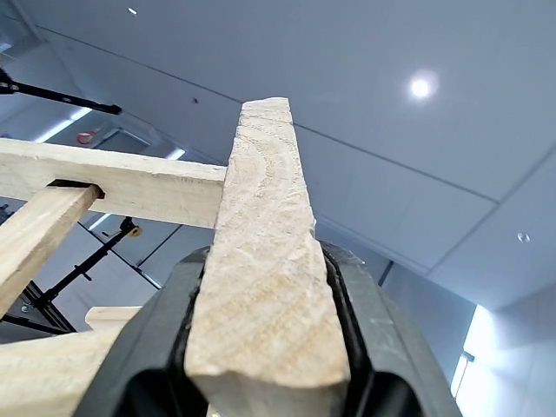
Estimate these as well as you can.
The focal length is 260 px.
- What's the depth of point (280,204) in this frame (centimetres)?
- Close to 8.4 centimetres.
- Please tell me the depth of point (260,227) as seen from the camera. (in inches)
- Point (260,227) sits about 3.0 inches away.
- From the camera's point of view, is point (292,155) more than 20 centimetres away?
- Nope
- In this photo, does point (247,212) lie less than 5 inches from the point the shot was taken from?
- Yep
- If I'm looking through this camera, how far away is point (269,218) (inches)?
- Roughly 3.1 inches.
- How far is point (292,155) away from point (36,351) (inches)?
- Approximately 4.1 inches.
